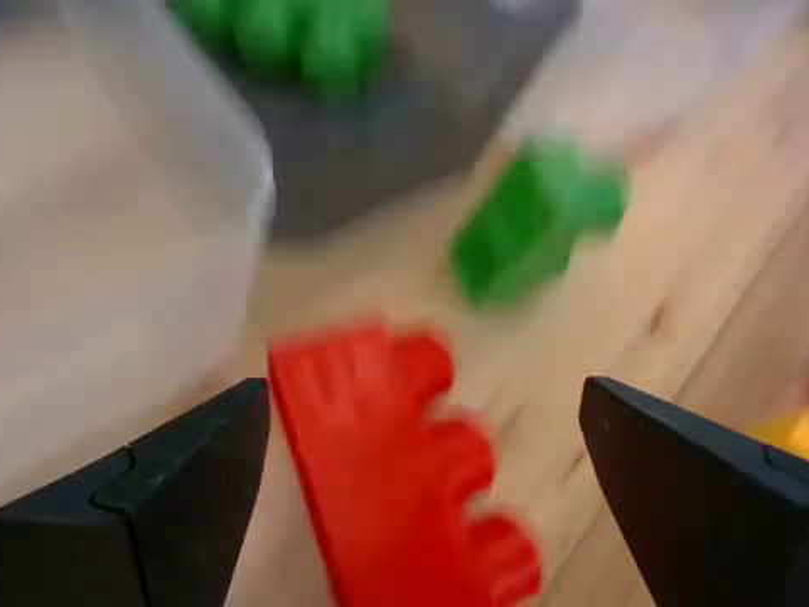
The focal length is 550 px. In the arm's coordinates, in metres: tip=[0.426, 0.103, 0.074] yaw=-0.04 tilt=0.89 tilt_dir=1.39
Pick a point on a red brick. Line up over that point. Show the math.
Red brick: pixel (398, 464)
Going straight down, the gripper lands at: (388, 467)
Error right in the picture ≈ 0.003 m
Error up in the picture ≈ 0.001 m
Picture right, in the arm's axes = (cos(yaw), sin(yaw)) = (cos(-0.04), sin(-0.04)) = (0.999, -0.040)
Picture up, in the arm's axes = (-sin(yaw), cos(yaw)) = (0.040, 0.999)
Move = error right · picture right + error up · picture up = 0.003 · (0.999, -0.040) + 0.001 · (0.040, 0.999) = (0.003, 0.001) m
Goal = tip + move = (0.426, 0.103) + (0.003, 0.001) = (0.429, 0.104) m
Distance to move = √(0.003² + 0.001²) = 0.003 m
Lined up already (within 0.02 m)? 0.003 < 0.02, so yes
